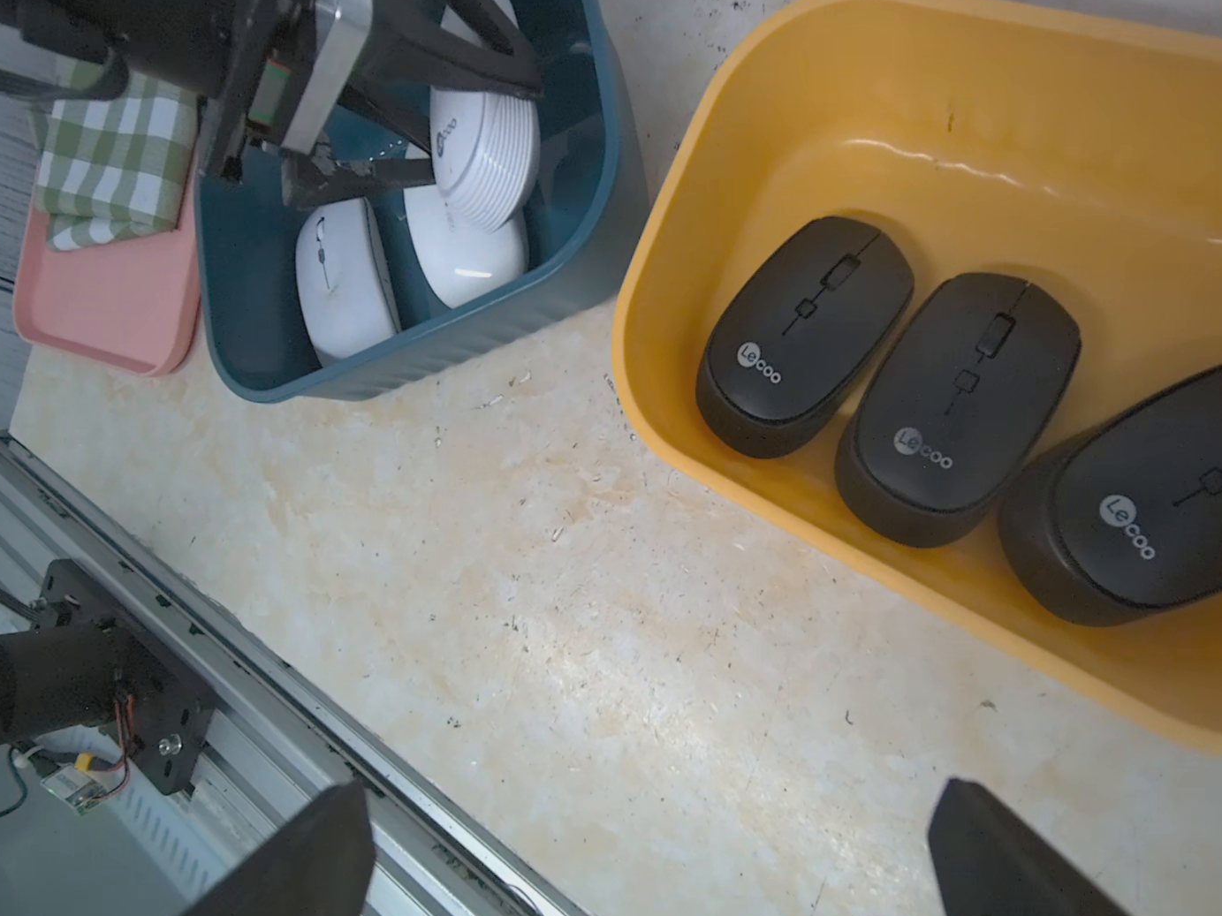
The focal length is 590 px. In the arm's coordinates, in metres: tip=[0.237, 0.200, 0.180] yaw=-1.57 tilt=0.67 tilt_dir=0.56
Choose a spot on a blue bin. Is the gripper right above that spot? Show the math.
Blue bin: at (459, 335)
Where the gripper would land: (812, 617)
Offset right in the image ≈ -0.149 m
Offset up in the image ≈ 0.113 m
Image right, in the arm's axes = (cos(yaw), sin(yaw)) = (cos(-1.57), sin(-1.57)) = (0.001, -1.000)
Image up, in the arm's axes = (-sin(yaw), cos(yaw)) = (1.000, 0.001)
Move = offset right × image right + offset up × image up = -0.149 × (0.001, -1.000) + 0.113 × (1.000, 0.001) = (0.113, 0.149) m
Target = tip + move = (0.237, 0.200) + (0.113, 0.149) = (0.350, 0.349) m
Distance to move = √(0.113² + 0.149²) = 0.187 m
Lined up (within 0.02 m)? 0.187 ≥ 0.02, so no
